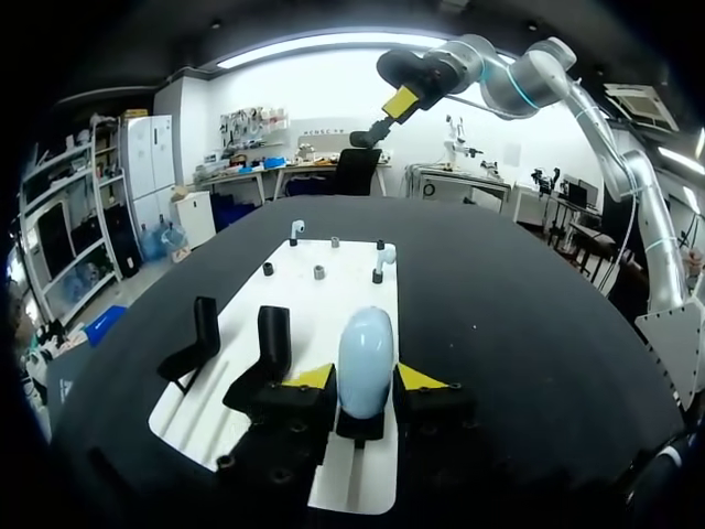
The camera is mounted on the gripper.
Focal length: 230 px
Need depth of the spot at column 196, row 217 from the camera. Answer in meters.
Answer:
Around 2.03m.
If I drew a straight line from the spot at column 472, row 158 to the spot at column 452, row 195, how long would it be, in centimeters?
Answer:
I'd say 58cm.
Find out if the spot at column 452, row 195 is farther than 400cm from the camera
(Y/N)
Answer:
N
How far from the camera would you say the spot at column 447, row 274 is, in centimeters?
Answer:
The depth is 27cm.
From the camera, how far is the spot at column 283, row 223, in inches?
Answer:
17in from the camera.
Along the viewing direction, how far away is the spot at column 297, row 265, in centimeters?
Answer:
The spot at column 297, row 265 sits about 26cm away.
